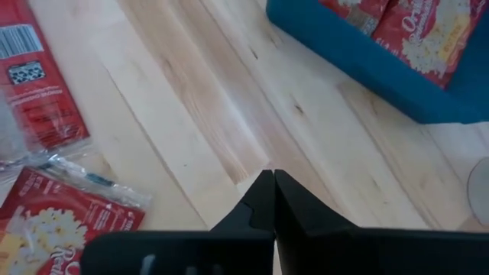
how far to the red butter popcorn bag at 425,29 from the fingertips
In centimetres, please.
28.4 centimetres

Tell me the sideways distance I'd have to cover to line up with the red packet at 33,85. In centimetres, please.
left 20.2 centimetres

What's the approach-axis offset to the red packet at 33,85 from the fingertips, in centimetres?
12.4 centimetres

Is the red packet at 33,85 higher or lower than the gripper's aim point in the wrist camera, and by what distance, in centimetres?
up 2.4 centimetres

